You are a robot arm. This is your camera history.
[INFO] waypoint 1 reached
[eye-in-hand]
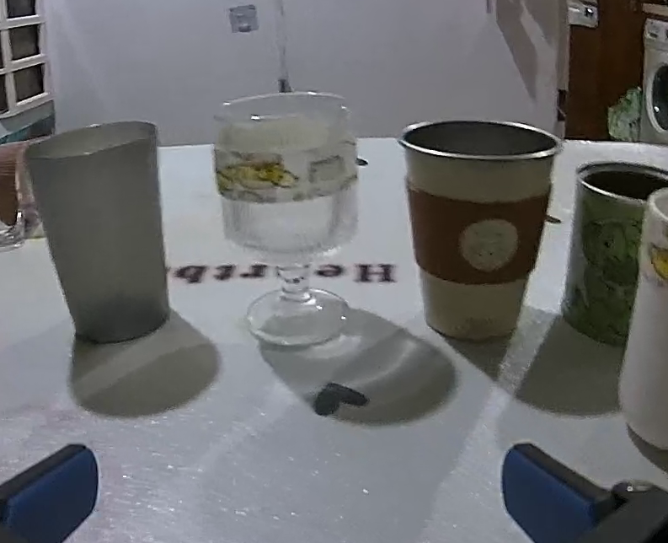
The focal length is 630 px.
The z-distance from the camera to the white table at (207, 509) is twenty-three centimetres.
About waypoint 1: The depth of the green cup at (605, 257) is thirty-one centimetres.
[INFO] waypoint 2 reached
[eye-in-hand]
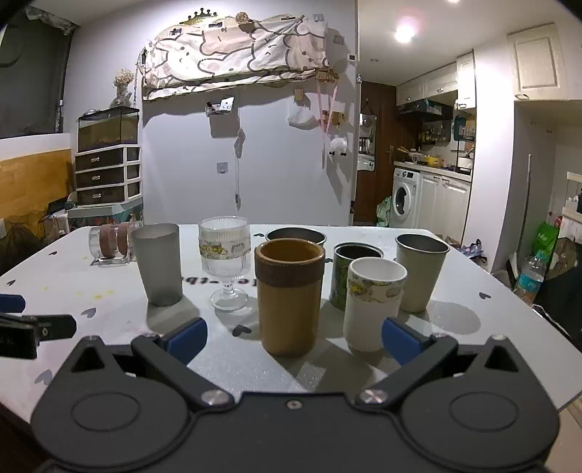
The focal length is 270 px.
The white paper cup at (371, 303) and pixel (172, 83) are one hundred forty centimetres apart.
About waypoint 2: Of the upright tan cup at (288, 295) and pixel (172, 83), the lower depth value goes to the upright tan cup at (288, 295).
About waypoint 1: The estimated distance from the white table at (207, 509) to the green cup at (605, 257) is twenty-three centimetres.
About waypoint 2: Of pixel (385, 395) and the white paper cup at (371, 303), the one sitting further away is the white paper cup at (371, 303).
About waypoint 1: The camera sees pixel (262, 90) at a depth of one hundred thirty-one centimetres.
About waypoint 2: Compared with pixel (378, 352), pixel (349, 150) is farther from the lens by ninety-eight centimetres.
